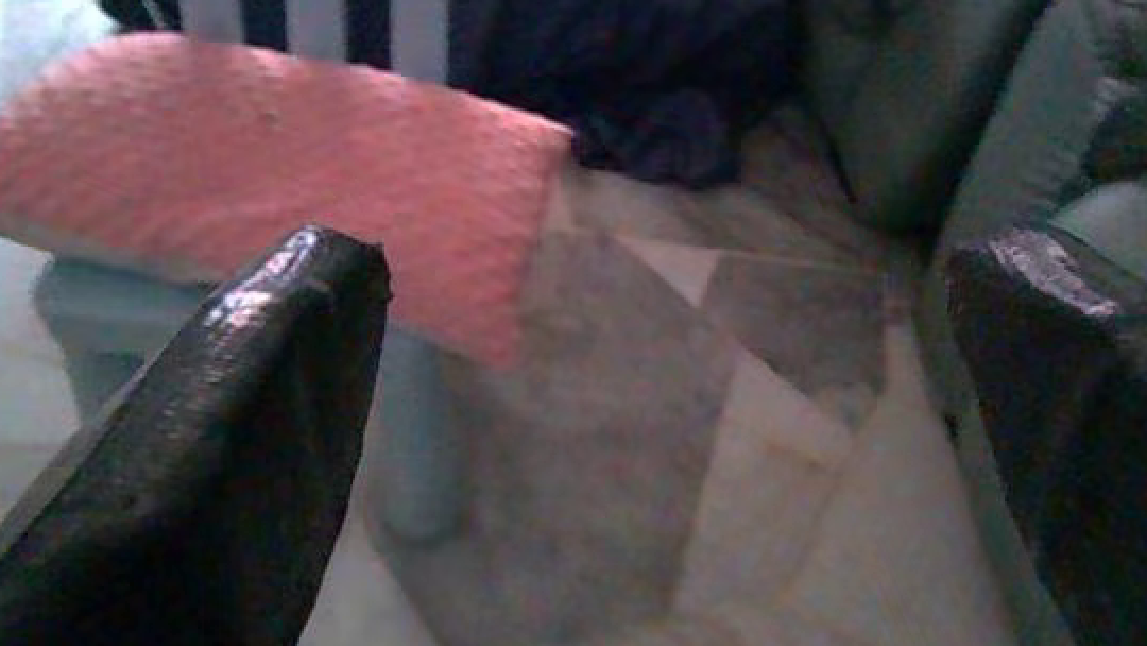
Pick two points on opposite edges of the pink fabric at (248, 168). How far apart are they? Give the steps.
Actual size ≈ 38.7 cm
Opposite edges: (9, 107), (532, 241)
Apparent size = √((532 - 9)² + (241 - 107)²) = 540 px
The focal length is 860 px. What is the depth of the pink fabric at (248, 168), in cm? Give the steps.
Depth = focal length × actual size / apparent size = 860 × 38.7 / 540 = 61.6 cm
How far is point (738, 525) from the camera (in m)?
0.867
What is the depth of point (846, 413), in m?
0.967
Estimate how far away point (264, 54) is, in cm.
69.5
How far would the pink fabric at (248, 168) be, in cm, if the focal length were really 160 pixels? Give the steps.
Depth = focal length × actual size / apparent size = 160 × 38.7 / 540 = 11.5 cm
